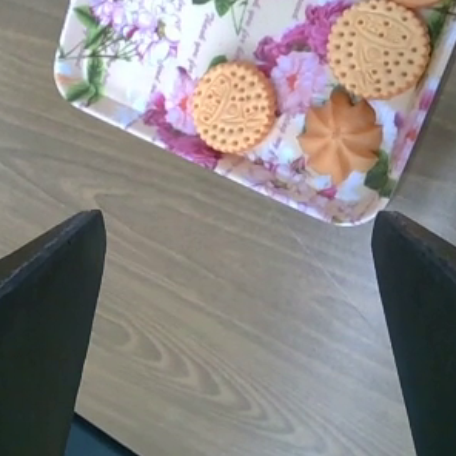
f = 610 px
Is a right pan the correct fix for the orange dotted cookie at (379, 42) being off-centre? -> Yes
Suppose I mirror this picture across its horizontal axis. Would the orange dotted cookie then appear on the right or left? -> Right
